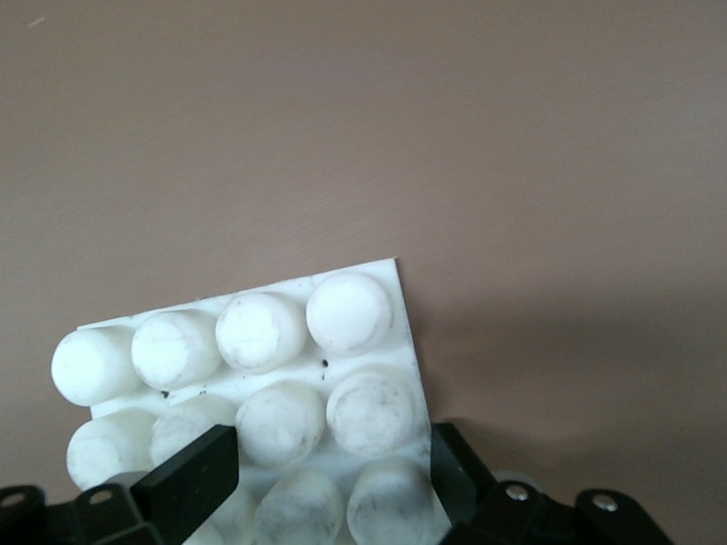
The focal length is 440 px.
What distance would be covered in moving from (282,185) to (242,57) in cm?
5.6

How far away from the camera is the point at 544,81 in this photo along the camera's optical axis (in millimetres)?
156

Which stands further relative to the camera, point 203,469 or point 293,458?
point 293,458

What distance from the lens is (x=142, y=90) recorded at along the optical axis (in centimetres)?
18.4

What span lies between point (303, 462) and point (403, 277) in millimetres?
77

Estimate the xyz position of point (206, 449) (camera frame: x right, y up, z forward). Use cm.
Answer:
(-4.7, -5.1, 12.7)

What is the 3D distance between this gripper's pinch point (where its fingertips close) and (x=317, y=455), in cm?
1.1

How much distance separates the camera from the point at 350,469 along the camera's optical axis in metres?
0.155

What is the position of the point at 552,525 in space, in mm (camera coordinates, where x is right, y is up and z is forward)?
(42, -56, 98)

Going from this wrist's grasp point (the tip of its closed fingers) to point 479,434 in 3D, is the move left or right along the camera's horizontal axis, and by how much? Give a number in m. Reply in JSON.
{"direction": "right", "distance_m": 0.051}

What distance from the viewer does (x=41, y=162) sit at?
19.1 cm

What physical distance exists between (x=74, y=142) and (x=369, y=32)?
13.4 centimetres

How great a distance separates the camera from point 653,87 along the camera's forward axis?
0.150 m

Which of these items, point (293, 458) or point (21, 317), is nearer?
point (293, 458)

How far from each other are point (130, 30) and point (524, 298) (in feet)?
0.643

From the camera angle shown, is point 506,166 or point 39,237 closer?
point 506,166

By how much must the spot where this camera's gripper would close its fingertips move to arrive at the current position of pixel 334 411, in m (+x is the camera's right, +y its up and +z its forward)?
(0.000, 0.015, -0.020)

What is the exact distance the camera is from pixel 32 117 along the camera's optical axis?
193 mm

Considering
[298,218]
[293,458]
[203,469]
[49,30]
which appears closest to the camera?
[203,469]

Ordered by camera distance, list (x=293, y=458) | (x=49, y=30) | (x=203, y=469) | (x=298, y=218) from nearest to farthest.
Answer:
(x=203, y=469) → (x=293, y=458) → (x=298, y=218) → (x=49, y=30)

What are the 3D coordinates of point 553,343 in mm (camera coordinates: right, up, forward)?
(65, -24, 152)

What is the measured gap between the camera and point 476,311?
0.515ft

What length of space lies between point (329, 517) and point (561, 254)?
0.389ft

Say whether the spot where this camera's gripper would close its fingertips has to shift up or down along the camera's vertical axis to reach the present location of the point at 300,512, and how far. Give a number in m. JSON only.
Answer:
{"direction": "down", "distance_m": 0.018}

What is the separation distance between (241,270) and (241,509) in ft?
0.283

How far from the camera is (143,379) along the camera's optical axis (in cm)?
16.0

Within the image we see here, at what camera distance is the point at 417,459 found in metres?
0.154
